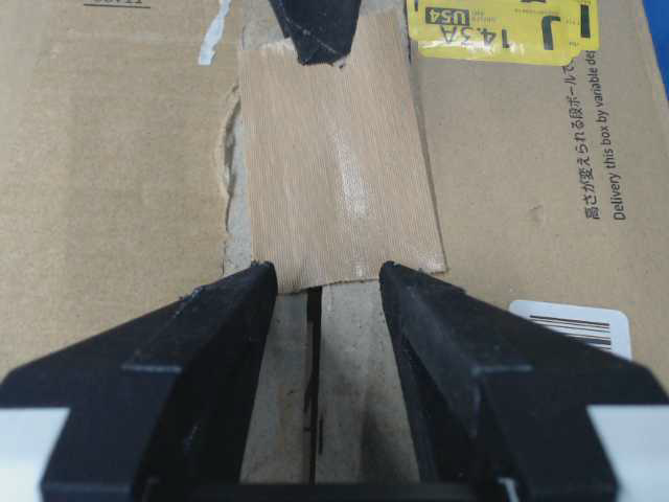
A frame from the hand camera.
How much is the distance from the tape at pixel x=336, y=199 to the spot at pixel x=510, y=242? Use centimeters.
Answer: approximately 4.6 cm
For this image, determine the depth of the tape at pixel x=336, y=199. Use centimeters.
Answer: approximately 16.8 cm
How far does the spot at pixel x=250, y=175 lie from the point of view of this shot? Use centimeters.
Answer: approximately 17.3 cm
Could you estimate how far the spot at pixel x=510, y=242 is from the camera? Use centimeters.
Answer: approximately 17.2 cm
